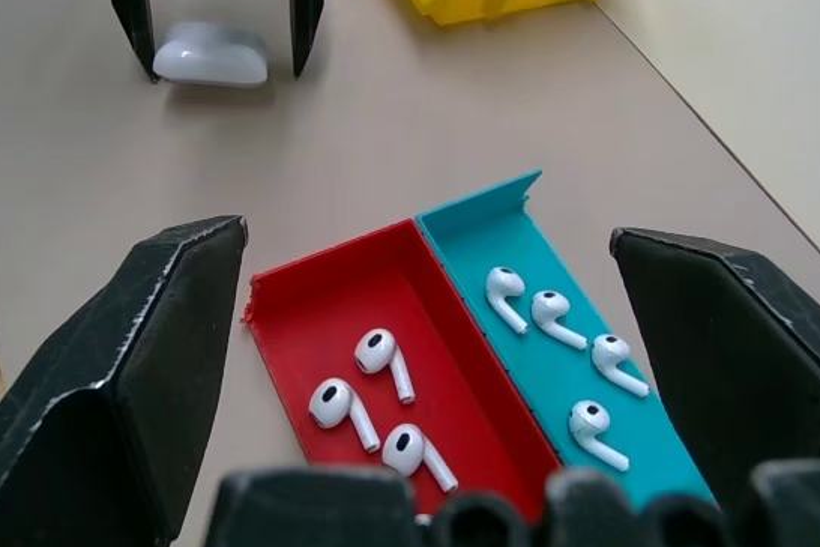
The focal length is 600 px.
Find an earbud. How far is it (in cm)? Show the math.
Pixel: (332, 403)
Edge pixels: (313, 393), (373, 425)
Apparent span = √((373 − 313)² + (425 − 393)²) = 68 px
Physical span ≈ 2.5 cm
Distance from the camera = focal length × physical span ÷ apparent span = 600 × 2.5 ÷ 68 = 22.1 cm
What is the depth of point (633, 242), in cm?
9.8
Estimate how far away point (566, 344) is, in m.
0.262
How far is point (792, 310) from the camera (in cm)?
6.7
